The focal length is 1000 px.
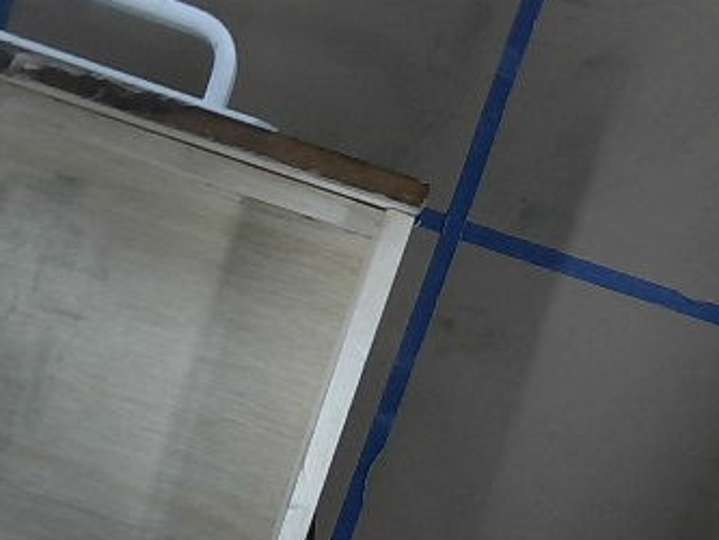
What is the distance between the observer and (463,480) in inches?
20.31

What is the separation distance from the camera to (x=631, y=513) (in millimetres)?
518

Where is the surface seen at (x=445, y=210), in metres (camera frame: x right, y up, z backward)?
(0.043, 0.029, -0.500)

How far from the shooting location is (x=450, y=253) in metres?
0.502

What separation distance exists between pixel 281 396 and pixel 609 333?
0.194 metres

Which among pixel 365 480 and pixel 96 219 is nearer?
pixel 96 219

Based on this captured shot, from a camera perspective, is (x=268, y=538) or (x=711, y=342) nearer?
(x=268, y=538)

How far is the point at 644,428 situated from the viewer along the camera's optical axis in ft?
1.683

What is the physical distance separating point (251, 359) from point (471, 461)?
0.555 ft

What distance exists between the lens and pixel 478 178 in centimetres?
49.8

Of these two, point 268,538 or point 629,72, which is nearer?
point 268,538

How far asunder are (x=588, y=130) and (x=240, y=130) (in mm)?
227

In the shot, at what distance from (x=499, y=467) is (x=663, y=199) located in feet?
0.515

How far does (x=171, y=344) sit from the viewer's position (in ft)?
1.290

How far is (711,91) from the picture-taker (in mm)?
493

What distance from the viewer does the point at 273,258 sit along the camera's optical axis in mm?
392

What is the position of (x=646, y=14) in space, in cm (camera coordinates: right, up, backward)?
(13.7, 12.2, -48.9)

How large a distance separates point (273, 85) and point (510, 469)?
0.228m

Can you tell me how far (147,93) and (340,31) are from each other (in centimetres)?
18.4

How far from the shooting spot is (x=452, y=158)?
0.497 metres

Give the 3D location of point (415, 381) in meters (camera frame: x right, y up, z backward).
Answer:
(0.028, -0.057, -0.510)
